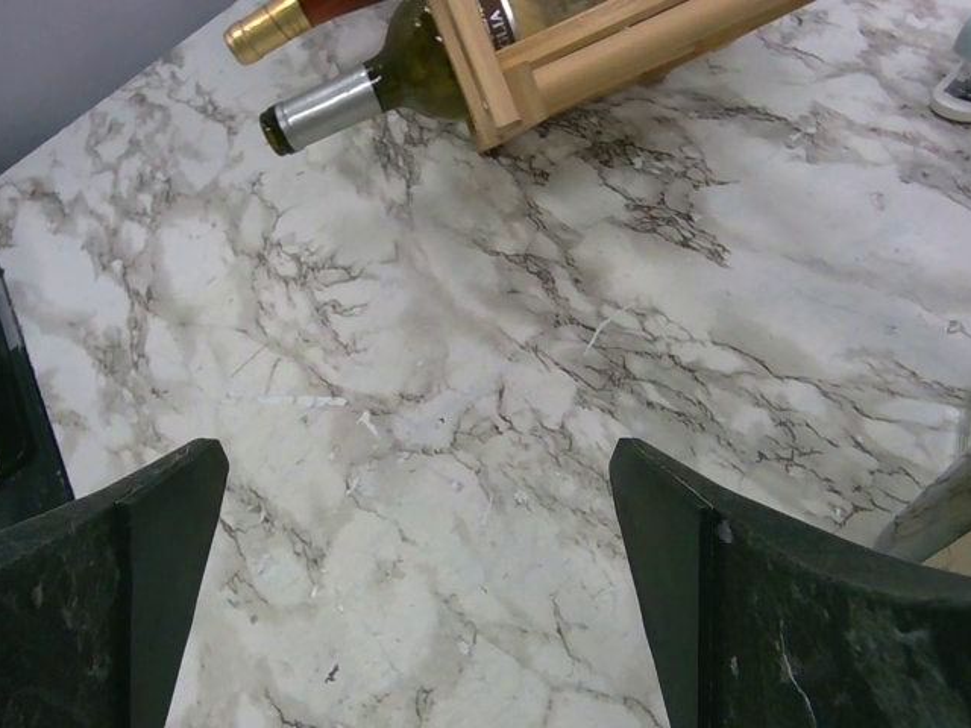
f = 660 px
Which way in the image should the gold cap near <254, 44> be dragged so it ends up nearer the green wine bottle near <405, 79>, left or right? right
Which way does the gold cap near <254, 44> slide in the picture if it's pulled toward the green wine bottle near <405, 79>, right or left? right
